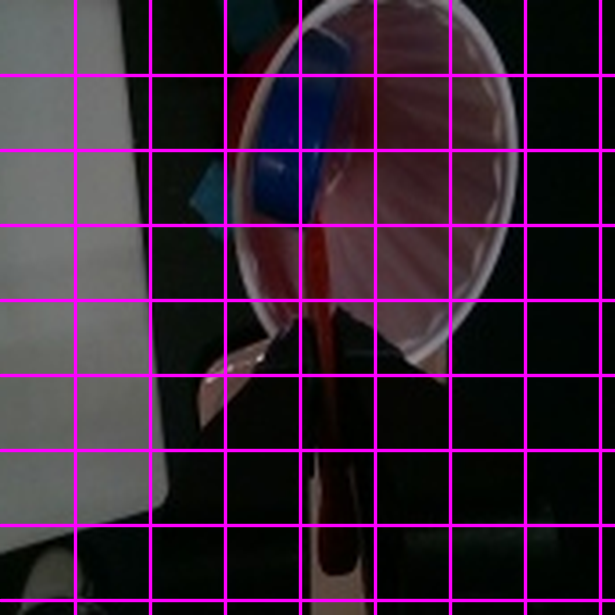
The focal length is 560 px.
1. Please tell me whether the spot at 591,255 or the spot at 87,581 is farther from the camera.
the spot at 591,255
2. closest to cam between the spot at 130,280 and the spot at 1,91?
the spot at 1,91
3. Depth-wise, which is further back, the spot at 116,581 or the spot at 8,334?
the spot at 116,581
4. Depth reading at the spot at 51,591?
303 mm
